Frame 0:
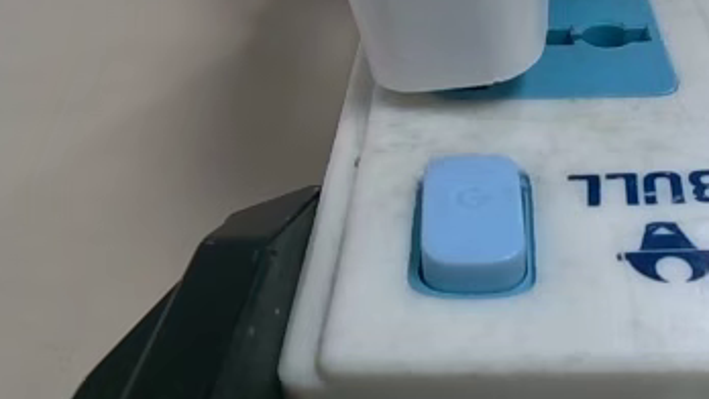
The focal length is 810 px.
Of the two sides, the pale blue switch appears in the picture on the right.
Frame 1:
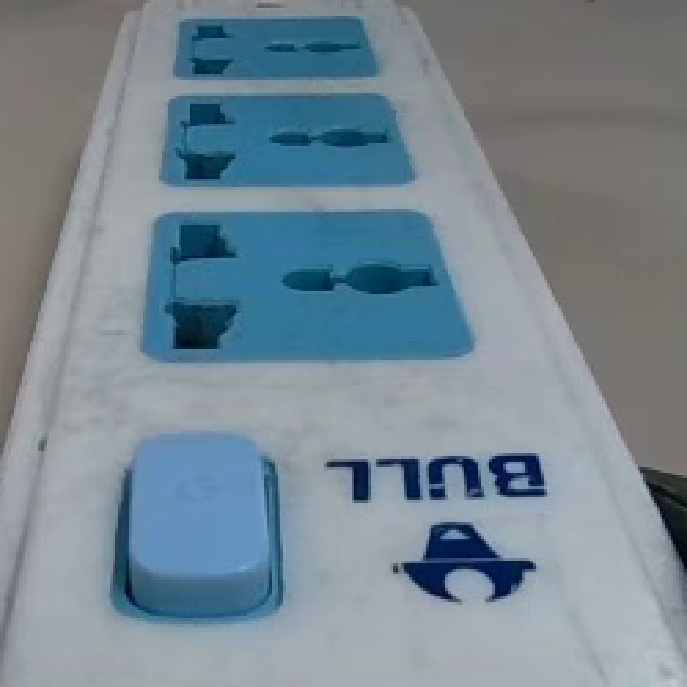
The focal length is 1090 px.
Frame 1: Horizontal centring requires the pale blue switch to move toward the right.
